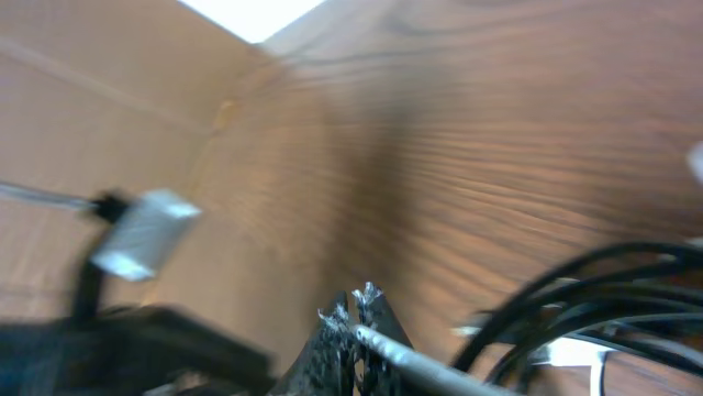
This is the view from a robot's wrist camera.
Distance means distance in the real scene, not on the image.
**Question:** Quick check: how far is point <622, 59> from point <672, 272>?
**Answer:** ~95 mm

**Question:** Quick check: how far is point <597, 295> from point <32, 228>?
**Answer:** ~816 mm

**Question:** Quick check: how far is point <509, 131> from point <19, 116>?
**Answer:** ~764 mm

**Question:** Of point <672, 272> and point <622, 59>, which one is farther from the camera?
**Answer:** point <622, 59>

**Question:** Depth reading at point <509, 131>?
**Answer:** ~192 mm

**Question:** Is it the case that point <19, 116> lies farther from the camera than point <597, 295>?
**Answer:** yes

**Question:** Distance of point <32, 228> from the lens?
**Answer:** ~623 mm

